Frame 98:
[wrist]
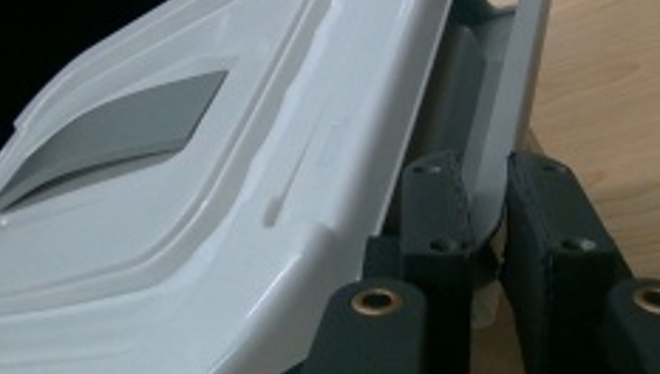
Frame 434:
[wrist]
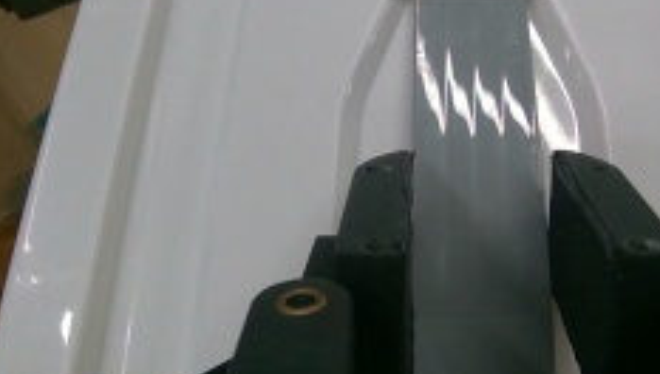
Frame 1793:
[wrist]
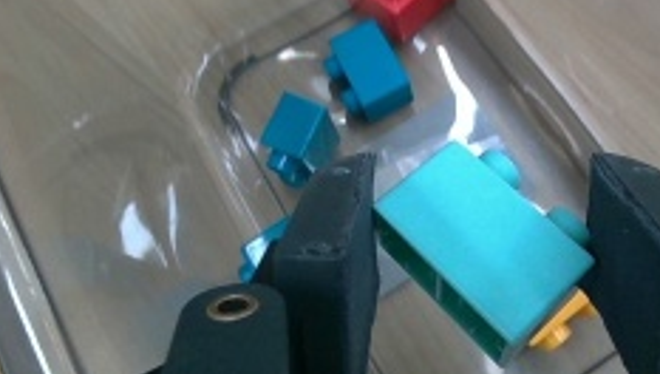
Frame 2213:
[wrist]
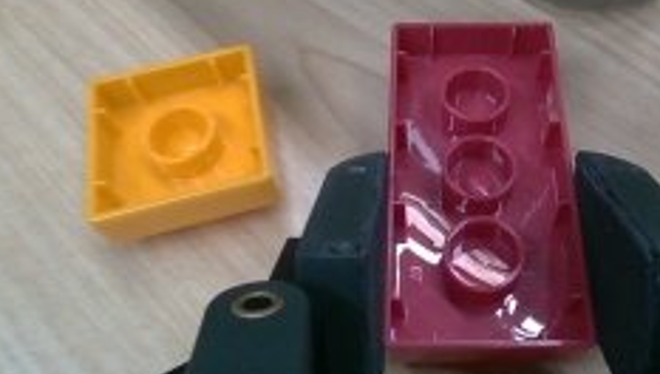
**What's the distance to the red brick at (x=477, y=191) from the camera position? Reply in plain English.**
The camera depth at the red brick at (x=477, y=191) is 9.4cm.

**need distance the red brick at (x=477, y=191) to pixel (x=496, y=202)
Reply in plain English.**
Going straight from the red brick at (x=477, y=191) to pixel (x=496, y=202) covers 0.6cm.

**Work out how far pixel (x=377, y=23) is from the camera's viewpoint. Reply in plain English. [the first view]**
The camera is separated from pixel (x=377, y=23) by 15.2cm.

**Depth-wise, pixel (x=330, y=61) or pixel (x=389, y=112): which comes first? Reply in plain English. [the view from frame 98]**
Comparing pixel (x=330, y=61) and pixel (x=389, y=112), the smaller distance from the camera belongs to pixel (x=389, y=112).

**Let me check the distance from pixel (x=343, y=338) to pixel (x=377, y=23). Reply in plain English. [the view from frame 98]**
The Euclidean distance from pixel (x=343, y=338) to pixel (x=377, y=23) measures 10.0cm.

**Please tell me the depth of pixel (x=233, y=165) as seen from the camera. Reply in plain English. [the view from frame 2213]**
Pixel (x=233, y=165) has a depth from the camera of 11.9cm.

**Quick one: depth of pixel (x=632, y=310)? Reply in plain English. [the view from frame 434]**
The depth of pixel (x=632, y=310) is 6.7cm.

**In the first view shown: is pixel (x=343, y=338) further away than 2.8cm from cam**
yes

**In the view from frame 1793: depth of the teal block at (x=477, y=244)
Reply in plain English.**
Looking through the camera, the teal block at (x=477, y=244) is about 9.0cm away.

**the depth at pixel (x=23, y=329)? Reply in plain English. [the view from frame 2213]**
The range from the camera to pixel (x=23, y=329) is 11.9cm.

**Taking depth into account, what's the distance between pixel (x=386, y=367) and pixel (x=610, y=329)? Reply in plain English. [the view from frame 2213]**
The segment joining pixel (x=386, y=367) and pixel (x=610, y=329) has a length of 3.5cm.

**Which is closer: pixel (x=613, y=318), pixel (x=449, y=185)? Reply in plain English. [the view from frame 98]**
Between pixel (x=613, y=318) and pixel (x=449, y=185), the one more in the foreground is pixel (x=613, y=318).

